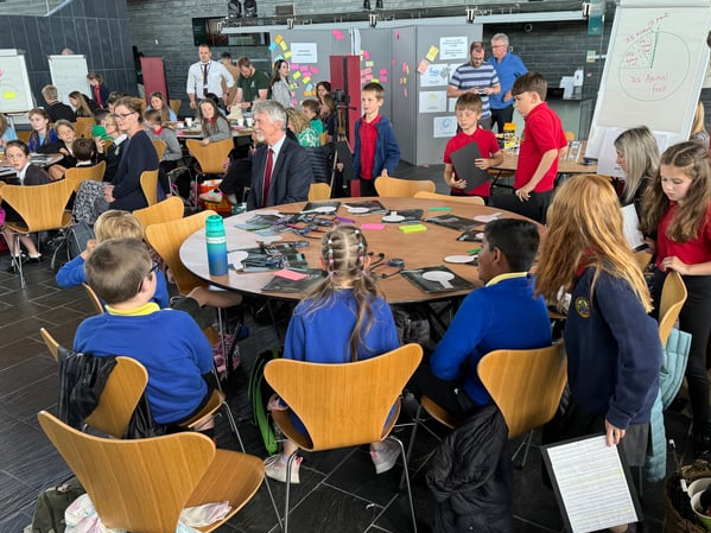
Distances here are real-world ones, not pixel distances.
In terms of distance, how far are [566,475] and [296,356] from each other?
0.95 m

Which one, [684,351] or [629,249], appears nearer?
[629,249]

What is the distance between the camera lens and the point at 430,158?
8.88 metres

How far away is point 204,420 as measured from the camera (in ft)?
7.58

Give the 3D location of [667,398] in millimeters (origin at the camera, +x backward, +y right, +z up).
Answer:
(-2421, 1241, -524)

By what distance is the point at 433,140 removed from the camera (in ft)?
28.9

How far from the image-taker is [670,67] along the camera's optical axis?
383cm

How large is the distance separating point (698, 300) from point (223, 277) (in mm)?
2054

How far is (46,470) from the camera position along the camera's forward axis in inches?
110

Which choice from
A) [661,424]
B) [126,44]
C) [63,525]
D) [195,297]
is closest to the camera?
[63,525]

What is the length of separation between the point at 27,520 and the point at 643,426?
235 centimetres

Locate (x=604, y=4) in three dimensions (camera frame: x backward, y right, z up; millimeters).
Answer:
(-8402, 3399, 3575)

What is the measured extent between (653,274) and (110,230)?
2648mm

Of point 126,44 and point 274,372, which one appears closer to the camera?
point 274,372

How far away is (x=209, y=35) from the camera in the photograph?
565 inches

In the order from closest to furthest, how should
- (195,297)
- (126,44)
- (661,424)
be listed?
(661,424) < (195,297) < (126,44)

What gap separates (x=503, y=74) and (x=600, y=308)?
6296mm

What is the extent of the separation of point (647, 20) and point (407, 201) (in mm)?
1939

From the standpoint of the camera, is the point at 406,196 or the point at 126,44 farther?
the point at 126,44

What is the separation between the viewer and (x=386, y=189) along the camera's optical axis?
4600mm

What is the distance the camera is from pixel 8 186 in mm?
4590

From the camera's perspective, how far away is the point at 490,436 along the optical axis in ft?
6.41

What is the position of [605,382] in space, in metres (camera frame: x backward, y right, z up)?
(-1.89, 0.77, -0.36)
